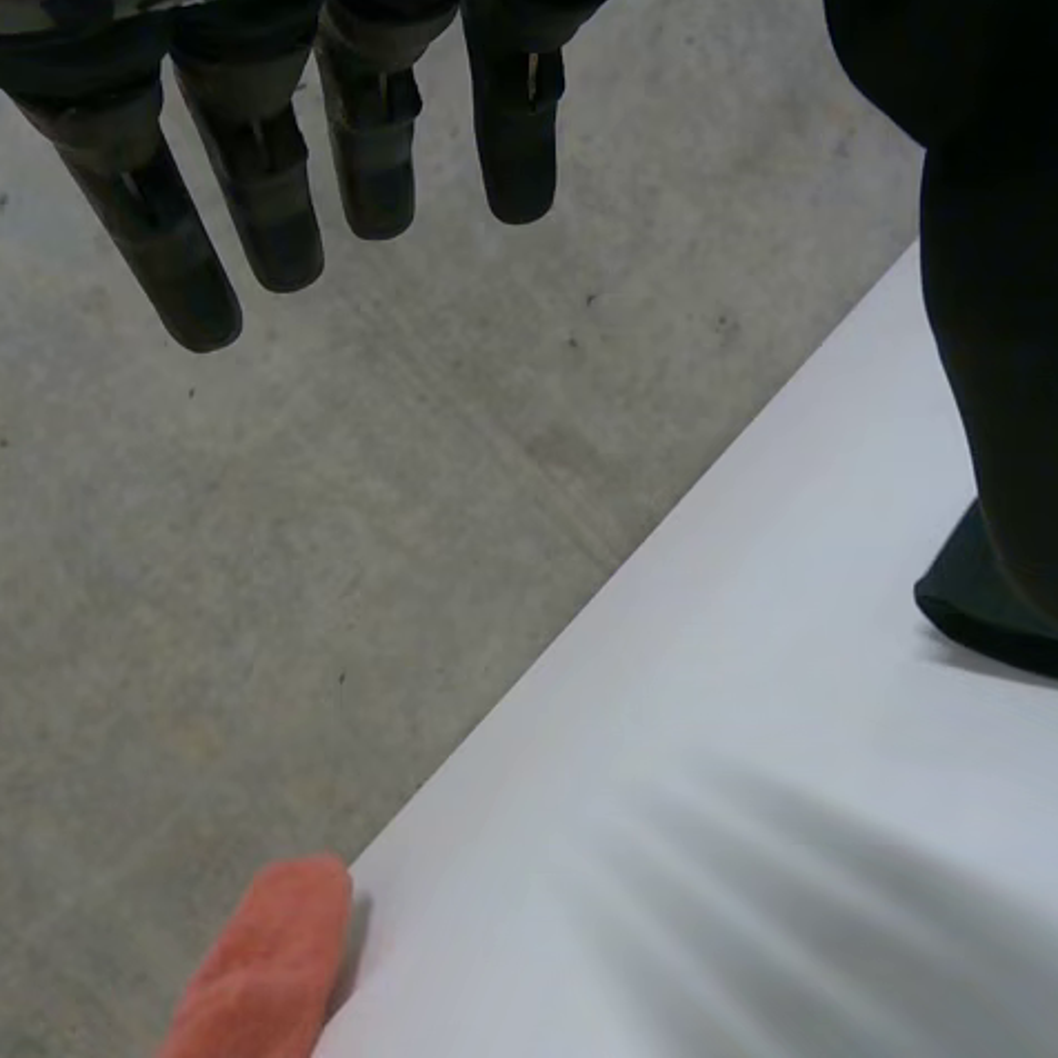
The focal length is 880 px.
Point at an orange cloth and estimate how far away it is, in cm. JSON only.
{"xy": [258, 992], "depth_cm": 44.0}
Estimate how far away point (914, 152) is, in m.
0.79
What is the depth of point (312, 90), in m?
0.63
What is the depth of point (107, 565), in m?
0.59
